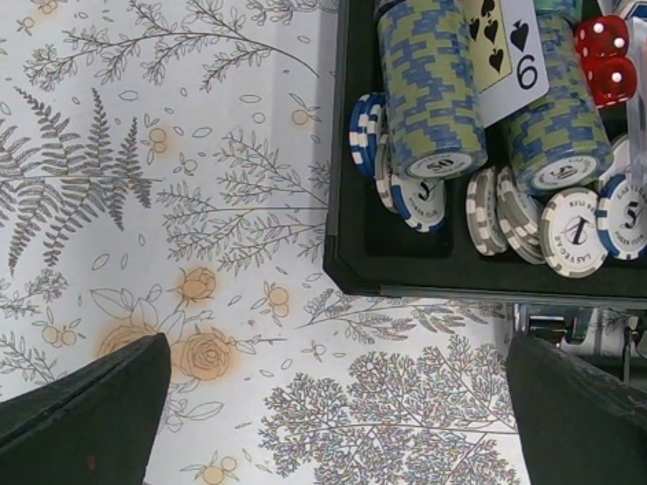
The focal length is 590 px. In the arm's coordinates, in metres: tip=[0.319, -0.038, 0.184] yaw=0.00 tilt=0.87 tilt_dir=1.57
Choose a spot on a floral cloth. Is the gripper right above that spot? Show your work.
Floral cloth: pixel (135, 118)
Going straight down, the gripper lands at: (348, 311)
Offset right in the image ≈ -0.116 m
Offset up in the image ≈ 0.105 m
Image right, in the arm's axes = (cos(yaw), sin(yaw)) = (cos(0.00), sin(0.00)) = (1.000, 0.000)
Image up, in the arm's axes = (-sin(yaw), cos(yaw)) = (0.000, 1.000)
Move = offset right * image right + offset up * image up = -0.116 * (1.000, 0.000) + 0.105 * (0.000, 1.000) = (-0.116, 0.105) m
Goal = tip + move = (0.319, -0.038) + (-0.116, 0.105) = (0.203, 0.067) m
Length of the move = sqrt((-0.116)^2 + 0.105^2) = 0.156 m
Lined up (within 0.02 m)? 0.156 >= 0.02, so no
